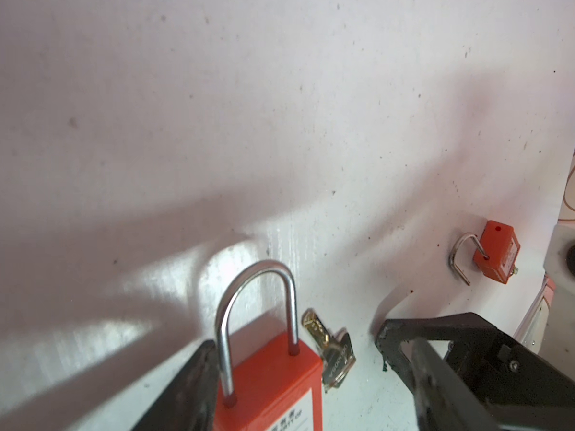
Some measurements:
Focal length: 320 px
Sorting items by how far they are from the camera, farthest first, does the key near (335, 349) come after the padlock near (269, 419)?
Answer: No.
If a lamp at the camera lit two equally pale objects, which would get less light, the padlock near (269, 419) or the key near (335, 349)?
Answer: The key.
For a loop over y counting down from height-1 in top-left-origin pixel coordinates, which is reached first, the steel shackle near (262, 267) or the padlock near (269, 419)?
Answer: The padlock.
